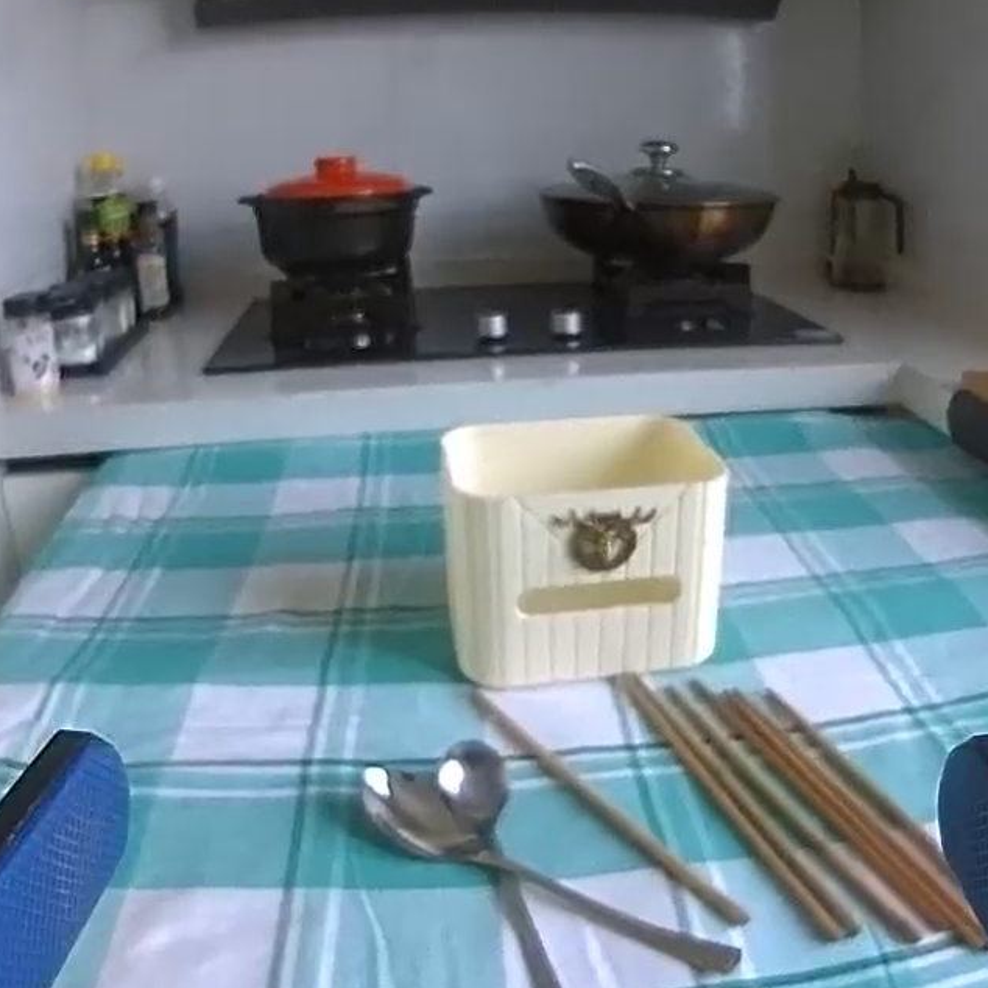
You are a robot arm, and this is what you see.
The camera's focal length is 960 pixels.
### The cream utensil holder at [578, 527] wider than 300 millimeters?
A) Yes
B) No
B) No

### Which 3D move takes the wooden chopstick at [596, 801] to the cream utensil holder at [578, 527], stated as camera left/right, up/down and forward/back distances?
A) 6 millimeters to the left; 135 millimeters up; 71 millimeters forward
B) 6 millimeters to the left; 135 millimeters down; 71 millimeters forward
A) 6 millimeters to the left; 135 millimeters up; 71 millimeters forward

